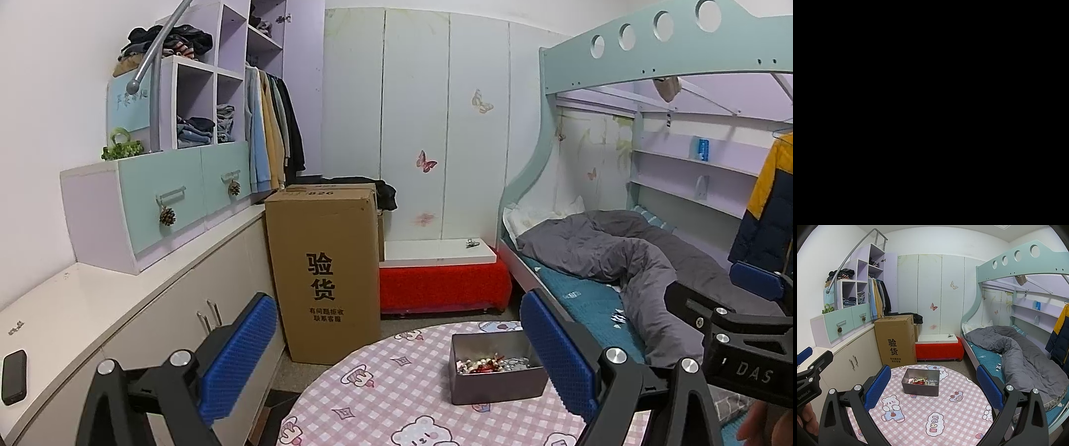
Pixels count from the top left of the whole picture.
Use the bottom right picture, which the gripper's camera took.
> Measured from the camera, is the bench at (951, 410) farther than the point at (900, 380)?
no
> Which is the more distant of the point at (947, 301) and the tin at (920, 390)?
the point at (947, 301)
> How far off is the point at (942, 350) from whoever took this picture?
approx. 164.2 cm
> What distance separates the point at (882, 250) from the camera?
approx. 120.1 cm
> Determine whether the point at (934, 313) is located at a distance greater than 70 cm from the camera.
yes
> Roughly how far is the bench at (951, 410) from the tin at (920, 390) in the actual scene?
approx. 13.7 cm
